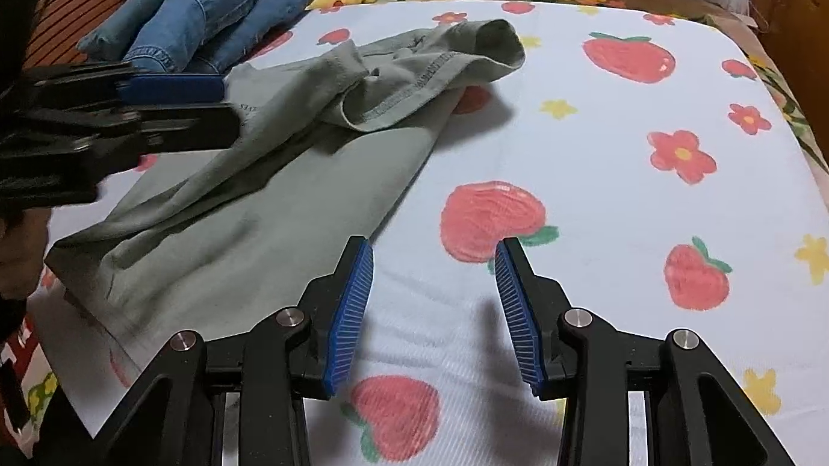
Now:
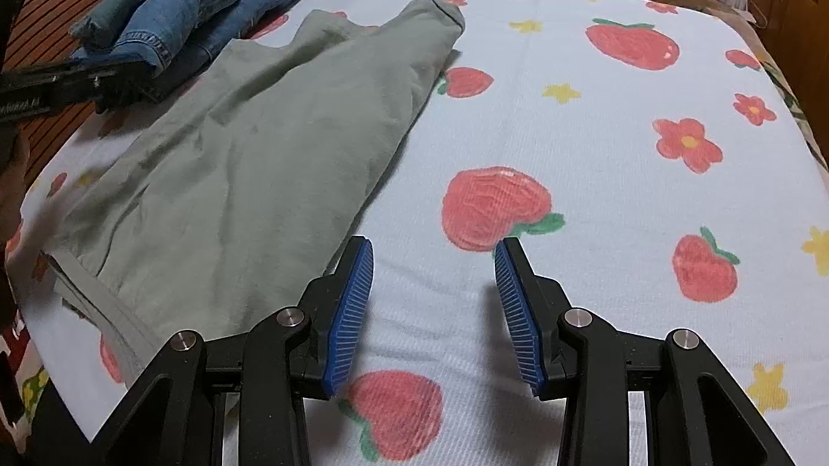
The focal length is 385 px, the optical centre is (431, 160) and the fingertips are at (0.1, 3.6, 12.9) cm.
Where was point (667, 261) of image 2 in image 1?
[659, 271]
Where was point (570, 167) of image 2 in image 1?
[565, 181]
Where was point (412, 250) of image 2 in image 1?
[412, 261]
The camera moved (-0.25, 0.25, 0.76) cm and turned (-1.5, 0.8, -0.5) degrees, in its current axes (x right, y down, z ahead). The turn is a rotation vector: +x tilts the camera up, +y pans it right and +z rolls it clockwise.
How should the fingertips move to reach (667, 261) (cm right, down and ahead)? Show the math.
In image 1: (659, 271)
Lens distortion: too large to triangulate
Depth ≈ 12.6 cm
Right of the camera ≈ 9.2 cm
Down from the camera ≈ 4.0 cm
From the fingertips = (right, down, depth) − fingertips = (9.2, 4.0, 12.6) − (0.1, 3.6, 12.9) = (9.1, 0.4, -0.3) cm
If I closed now, would that point be between the fingertips? no
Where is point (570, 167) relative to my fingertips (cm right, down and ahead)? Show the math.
In image 1: (565, 181)
Lens distortion: small
Corrected for the turn = (565, 181) rotated by (1.5, -0.8, 0.5) degrees = (559, 172)
Disparity in x = 559 − 570 = -11 px
Pixels from centre = 559 − 431 = 128 px
Depth = (focal length × move right − pixels from centre × move ahead) / disparity = (385 × (-0.25) − 128 × 0.76) / (-11) = (-96.25 − 97.28) / (-11) = -193.53 / (-11) = 17.6 cm
Right of the camera ≈ 6.6 cm
Down from the camera ≈ 0.3 cm
From the fingertips = (right, down, depth) − fingertips = (6.6, 0.3, 17.6) − (0.1, 3.6, 12.9) = (6.5, -3.3, 4.7) cm
If I closed now, would that point be between the fingertips? no
